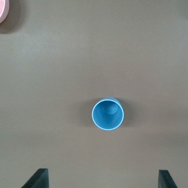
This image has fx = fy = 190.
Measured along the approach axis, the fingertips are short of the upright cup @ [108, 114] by 403 mm.
